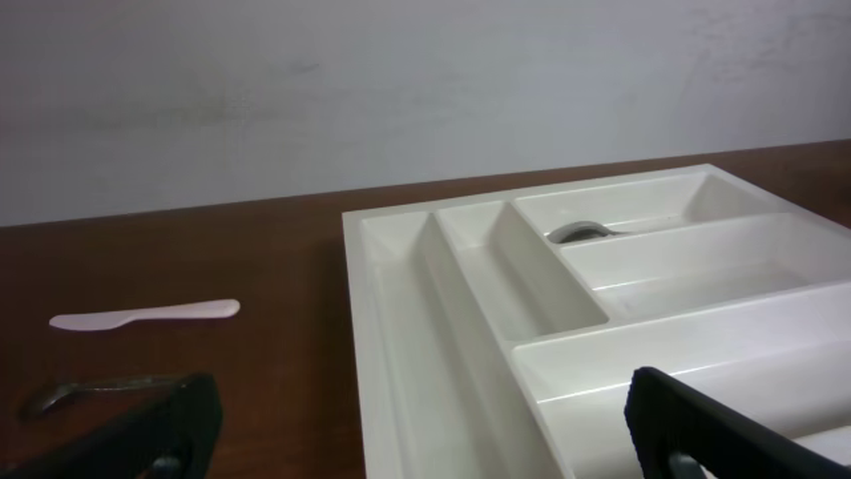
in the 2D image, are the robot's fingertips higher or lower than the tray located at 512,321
lower
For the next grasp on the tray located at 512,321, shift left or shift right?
right
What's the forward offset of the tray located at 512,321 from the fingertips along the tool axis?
225 millimeters
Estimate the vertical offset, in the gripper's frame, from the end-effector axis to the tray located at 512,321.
148 millimeters down
